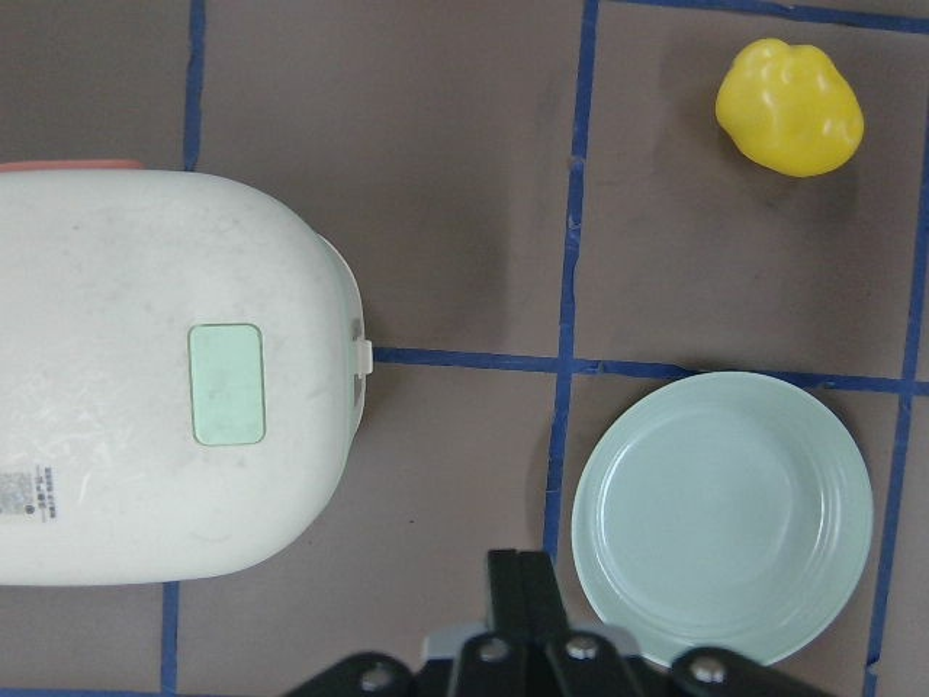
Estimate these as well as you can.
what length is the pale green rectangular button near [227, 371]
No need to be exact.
4 cm
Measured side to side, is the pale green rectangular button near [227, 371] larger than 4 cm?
no
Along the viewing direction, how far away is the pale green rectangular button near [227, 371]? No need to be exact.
25 cm
